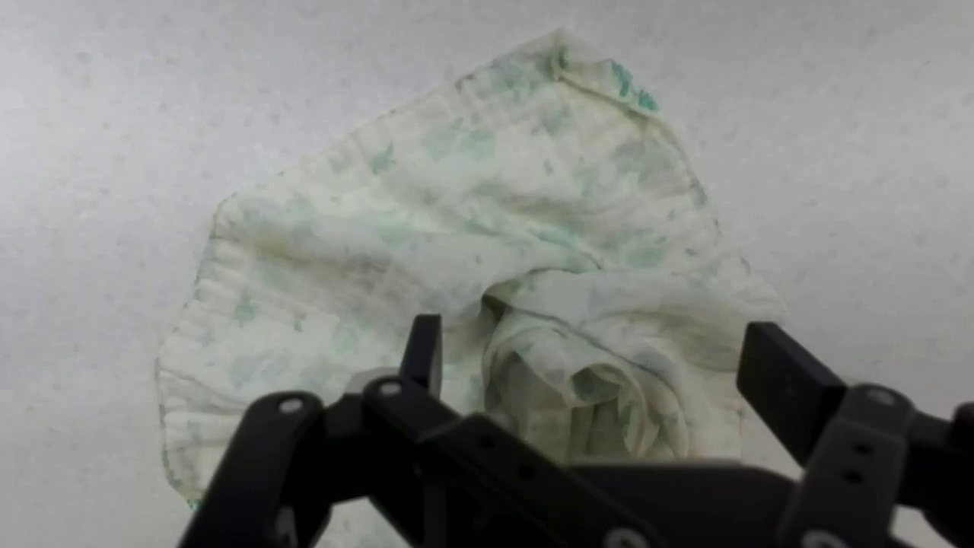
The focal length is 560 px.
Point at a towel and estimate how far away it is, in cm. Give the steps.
Position in the image: (425, 198)
Endpoints: (194, 283), (724, 238)
Size in the image = sqrt((724 - 194)^2 + (283 - 238)^2) = 532 px
Physical size: about 20.2 cm
Depth = focal length * physical size / size in the image = 560 * 20.2 / 532 = 21.3 cm
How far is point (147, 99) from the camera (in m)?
0.20
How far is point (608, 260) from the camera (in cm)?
20.2
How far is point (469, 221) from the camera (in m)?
0.20
